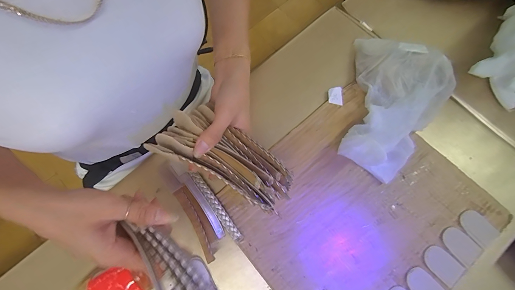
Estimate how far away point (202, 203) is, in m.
0.32
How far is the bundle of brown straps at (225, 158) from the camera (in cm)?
27.2
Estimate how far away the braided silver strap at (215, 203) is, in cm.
33.0
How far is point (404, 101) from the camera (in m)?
0.31
